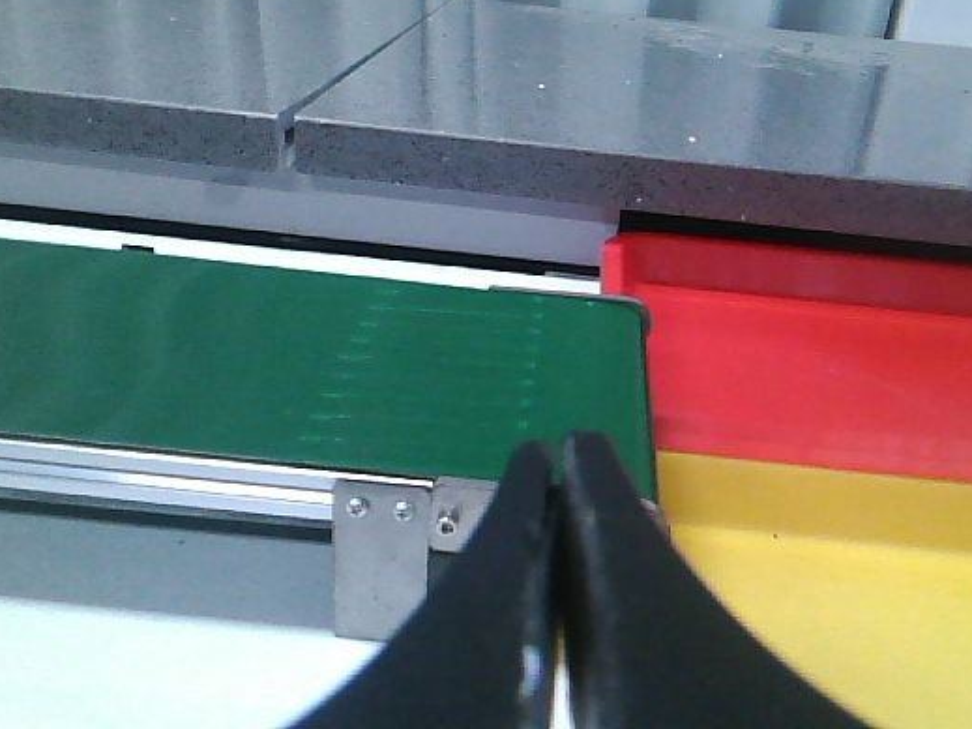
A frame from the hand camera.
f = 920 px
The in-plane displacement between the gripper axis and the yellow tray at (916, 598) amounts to 141 millimetres right and 188 millimetres down.
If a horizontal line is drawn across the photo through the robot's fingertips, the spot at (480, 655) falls below it.
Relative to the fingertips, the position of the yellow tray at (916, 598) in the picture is lower.
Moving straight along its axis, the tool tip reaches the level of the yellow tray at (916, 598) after 205 millimetres.
